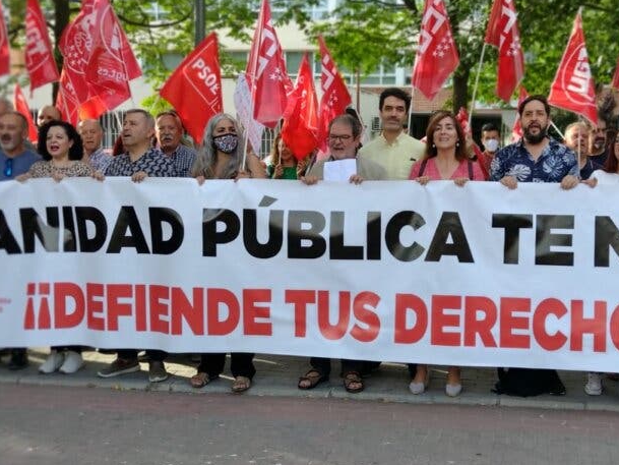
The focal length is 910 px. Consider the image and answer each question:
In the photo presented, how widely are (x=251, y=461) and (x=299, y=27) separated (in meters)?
15.2

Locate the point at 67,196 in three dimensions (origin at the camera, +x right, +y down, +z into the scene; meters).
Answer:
(-0.62, -0.09, 2.40)

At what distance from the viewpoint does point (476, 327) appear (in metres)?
6.32

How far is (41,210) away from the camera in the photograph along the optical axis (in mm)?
2132

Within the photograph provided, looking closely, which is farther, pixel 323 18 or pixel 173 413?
pixel 323 18

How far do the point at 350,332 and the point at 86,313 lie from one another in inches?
79.7

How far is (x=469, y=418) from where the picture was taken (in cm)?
615

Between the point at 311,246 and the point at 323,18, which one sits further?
the point at 323,18

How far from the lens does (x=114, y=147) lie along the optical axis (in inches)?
267

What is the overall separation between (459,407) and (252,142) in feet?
8.60

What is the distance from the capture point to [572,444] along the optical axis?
5.57 metres

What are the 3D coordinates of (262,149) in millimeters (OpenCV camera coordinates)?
(-449, -813, 8913)

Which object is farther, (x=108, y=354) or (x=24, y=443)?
(x=108, y=354)

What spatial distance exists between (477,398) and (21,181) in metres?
5.30

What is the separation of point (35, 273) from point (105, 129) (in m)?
4.40

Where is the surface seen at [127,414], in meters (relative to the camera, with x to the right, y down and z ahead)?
(-1.21, 1.22, 6.17)

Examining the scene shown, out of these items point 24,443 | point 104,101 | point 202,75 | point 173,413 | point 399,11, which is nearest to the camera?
point 24,443

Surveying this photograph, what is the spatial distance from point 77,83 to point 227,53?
13.6 meters

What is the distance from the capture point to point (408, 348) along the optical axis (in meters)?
6.46

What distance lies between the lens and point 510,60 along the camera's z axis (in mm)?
8040

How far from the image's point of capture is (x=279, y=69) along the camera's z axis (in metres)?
7.11

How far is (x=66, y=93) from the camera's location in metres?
3.42

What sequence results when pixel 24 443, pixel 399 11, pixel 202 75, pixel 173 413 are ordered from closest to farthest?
pixel 24 443 < pixel 173 413 < pixel 202 75 < pixel 399 11
